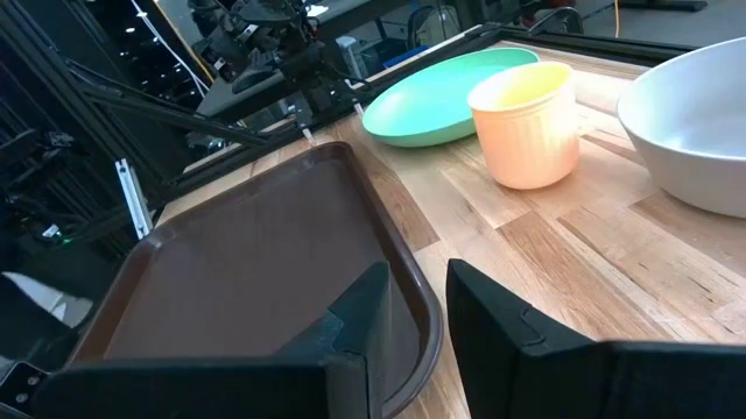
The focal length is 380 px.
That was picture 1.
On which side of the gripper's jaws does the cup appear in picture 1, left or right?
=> Right
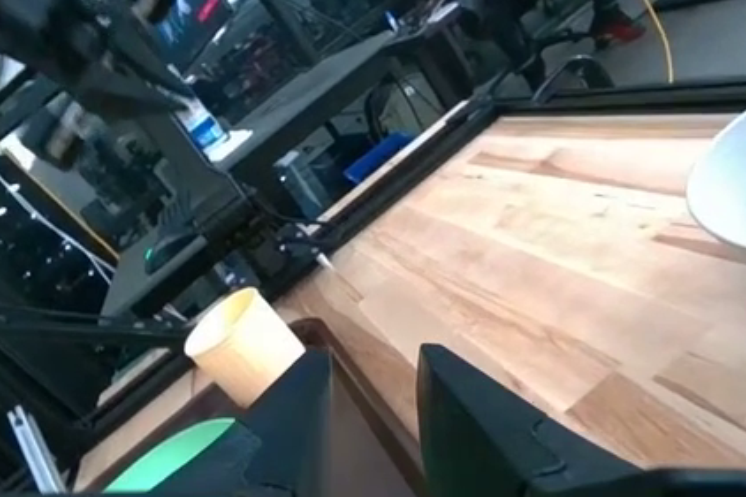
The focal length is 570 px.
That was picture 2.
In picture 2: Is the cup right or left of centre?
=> Left
